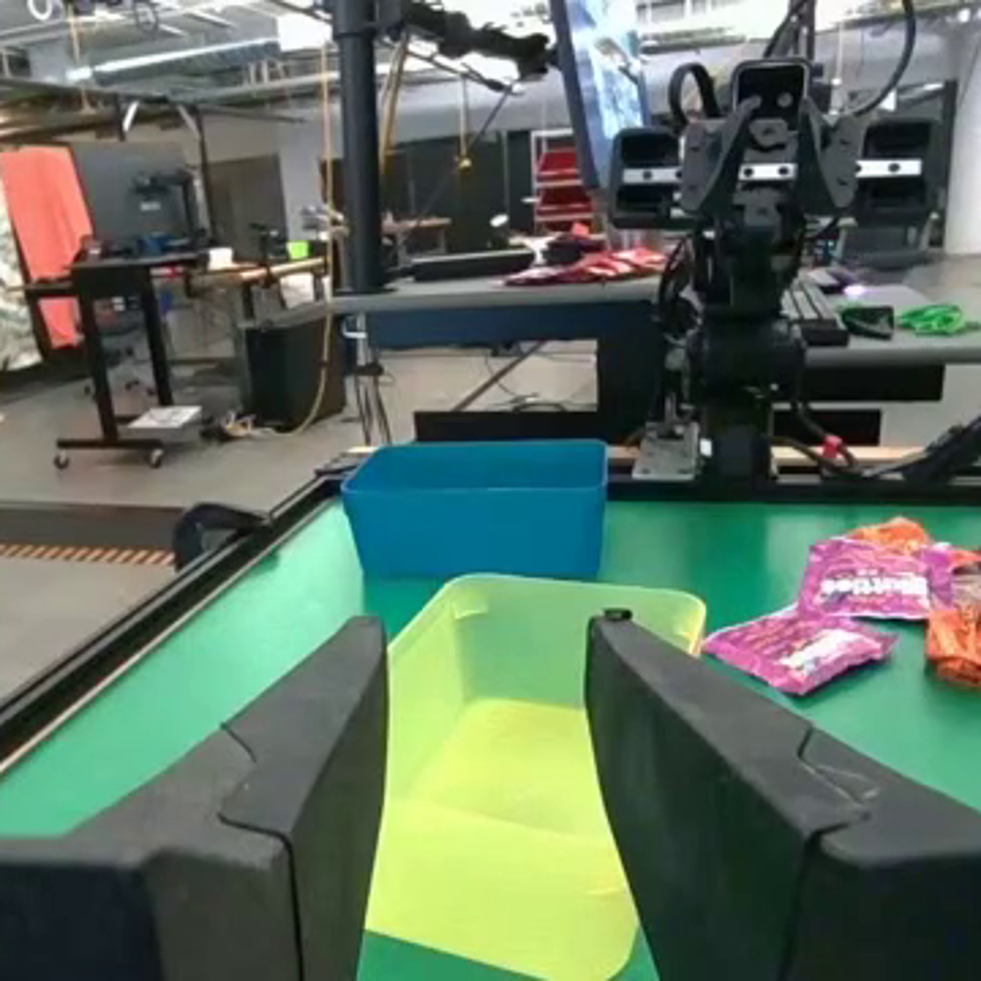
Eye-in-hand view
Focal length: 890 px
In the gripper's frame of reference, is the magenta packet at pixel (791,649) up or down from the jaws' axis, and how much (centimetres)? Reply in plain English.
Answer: It's 18.5 centimeters down in the gripper's frame.
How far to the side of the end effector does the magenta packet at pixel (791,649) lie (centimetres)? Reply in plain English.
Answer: Roughly 19.8 centimeters right.
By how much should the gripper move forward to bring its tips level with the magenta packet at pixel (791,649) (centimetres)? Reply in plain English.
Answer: About 32.7 centimeters, forward only.
